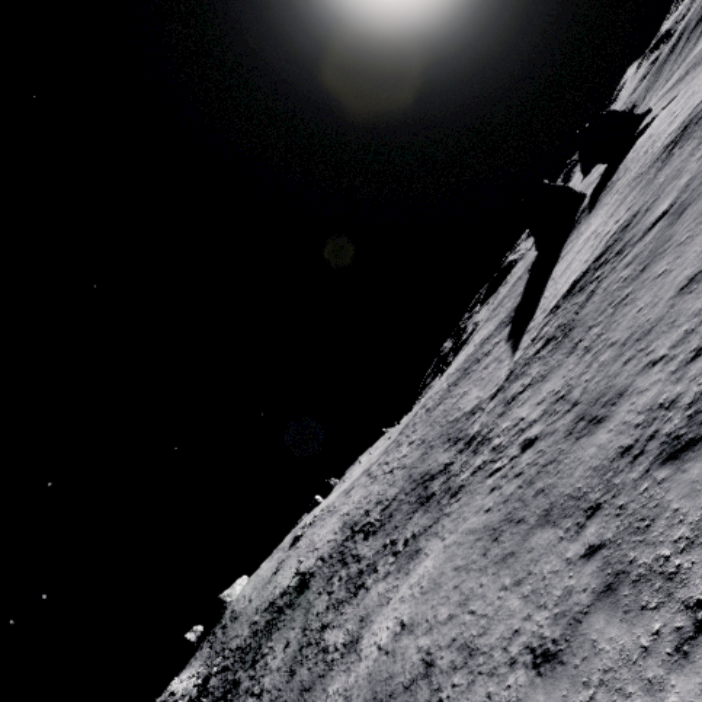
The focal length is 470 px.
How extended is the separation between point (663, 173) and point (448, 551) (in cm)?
1974

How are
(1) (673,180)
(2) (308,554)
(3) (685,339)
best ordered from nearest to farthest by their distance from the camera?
(3) (685,339)
(1) (673,180)
(2) (308,554)

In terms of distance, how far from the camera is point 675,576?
249 inches

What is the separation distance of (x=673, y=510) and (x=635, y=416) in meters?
3.59

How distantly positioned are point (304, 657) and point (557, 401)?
2083 centimetres

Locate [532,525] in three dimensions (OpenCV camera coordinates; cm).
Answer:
(440, 423, 1182)

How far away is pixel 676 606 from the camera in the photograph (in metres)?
6.00

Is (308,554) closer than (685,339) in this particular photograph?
No

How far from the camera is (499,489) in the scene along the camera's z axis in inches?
625

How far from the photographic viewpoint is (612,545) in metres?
8.11

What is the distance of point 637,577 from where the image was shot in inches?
277

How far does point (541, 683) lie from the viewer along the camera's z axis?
7.65 meters

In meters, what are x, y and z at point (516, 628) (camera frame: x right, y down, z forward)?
(3.19, 5.37, 9.48)

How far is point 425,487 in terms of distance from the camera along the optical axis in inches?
1119

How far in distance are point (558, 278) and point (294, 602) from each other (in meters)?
32.6

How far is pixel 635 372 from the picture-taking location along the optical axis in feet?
38.1

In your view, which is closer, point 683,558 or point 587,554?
point 683,558

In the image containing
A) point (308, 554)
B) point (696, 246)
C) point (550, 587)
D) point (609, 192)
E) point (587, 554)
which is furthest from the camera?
point (308, 554)

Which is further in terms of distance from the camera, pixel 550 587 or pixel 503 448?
pixel 503 448

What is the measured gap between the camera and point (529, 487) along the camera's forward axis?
1347 centimetres

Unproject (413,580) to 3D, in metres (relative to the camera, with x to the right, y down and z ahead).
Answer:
(2.38, 8.87, 18.62)

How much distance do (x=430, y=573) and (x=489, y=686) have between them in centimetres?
803

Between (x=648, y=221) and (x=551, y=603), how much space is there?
16.7 m
